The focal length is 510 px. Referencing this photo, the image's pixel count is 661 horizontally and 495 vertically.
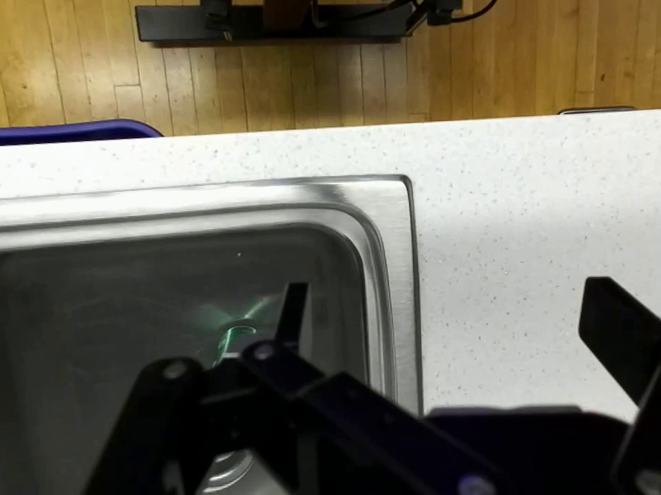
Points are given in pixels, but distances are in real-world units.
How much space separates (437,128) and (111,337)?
0.407m

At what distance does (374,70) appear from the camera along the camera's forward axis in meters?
1.329

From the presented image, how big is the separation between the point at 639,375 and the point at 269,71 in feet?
4.252

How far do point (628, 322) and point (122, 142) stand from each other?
38.2 centimetres

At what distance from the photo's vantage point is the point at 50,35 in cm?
122.1

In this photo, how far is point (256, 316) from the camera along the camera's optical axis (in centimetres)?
57.8

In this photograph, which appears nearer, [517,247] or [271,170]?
[271,170]

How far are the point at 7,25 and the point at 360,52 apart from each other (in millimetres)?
832

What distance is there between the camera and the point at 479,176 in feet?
1.465

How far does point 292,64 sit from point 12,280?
95.8 cm

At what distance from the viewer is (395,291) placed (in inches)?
17.91

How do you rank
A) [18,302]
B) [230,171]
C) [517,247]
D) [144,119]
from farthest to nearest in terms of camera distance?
[144,119] → [18,302] → [517,247] → [230,171]

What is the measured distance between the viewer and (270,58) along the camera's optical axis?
4.261 feet

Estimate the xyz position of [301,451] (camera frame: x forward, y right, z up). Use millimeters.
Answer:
(99, -6, -40)

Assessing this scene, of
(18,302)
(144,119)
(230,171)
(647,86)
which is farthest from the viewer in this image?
(647,86)

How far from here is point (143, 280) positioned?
55.2 cm

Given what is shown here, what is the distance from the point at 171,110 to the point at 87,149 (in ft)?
3.139

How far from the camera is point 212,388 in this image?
113 mm

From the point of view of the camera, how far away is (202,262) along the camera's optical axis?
21.88 inches

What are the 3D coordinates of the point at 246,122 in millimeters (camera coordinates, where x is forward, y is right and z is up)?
(1328, -217, 326)

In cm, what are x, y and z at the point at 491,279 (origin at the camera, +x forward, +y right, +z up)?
(47.0, 15.2, -3.0)

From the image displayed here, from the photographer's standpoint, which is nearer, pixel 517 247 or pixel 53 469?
pixel 517 247

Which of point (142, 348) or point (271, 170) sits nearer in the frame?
point (271, 170)
